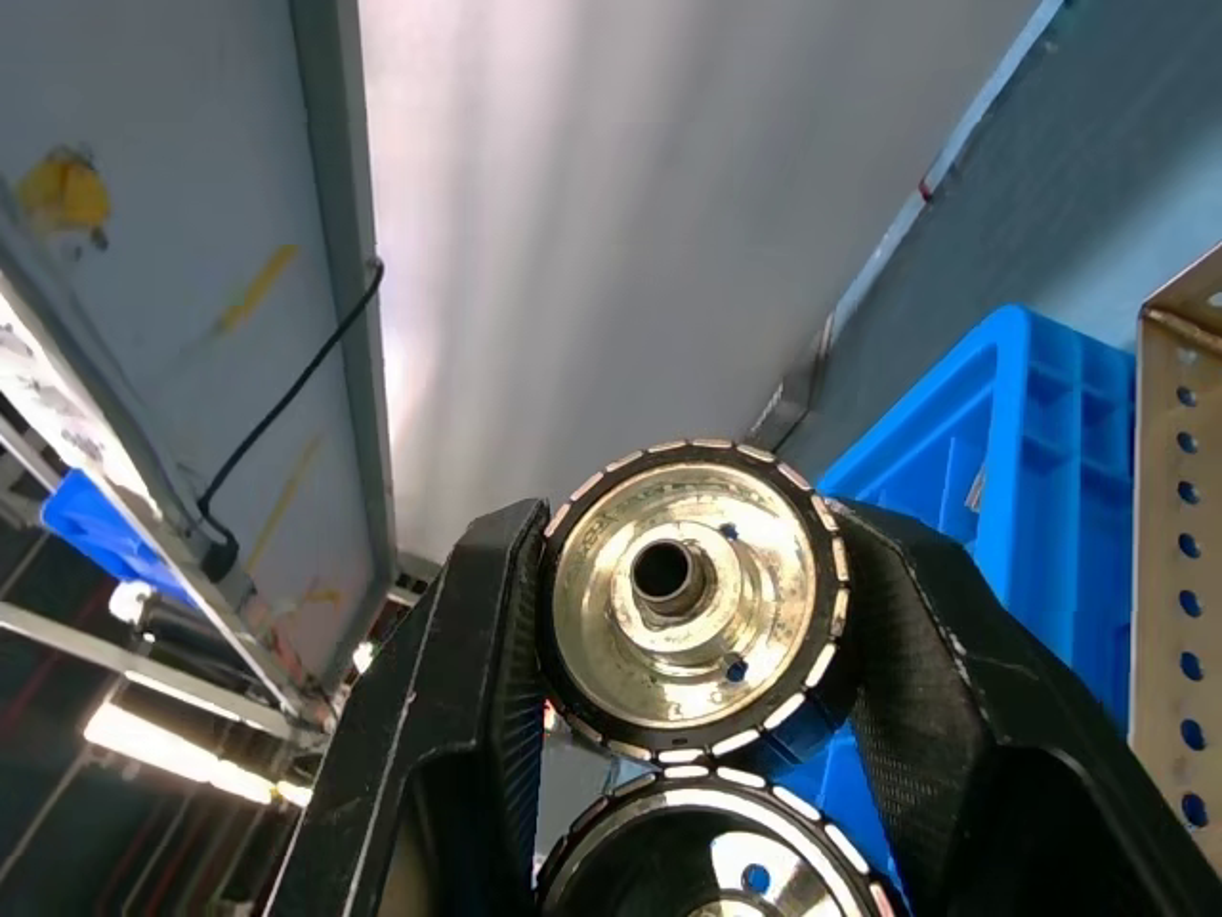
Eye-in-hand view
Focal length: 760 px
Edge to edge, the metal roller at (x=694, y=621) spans 0.03 m.
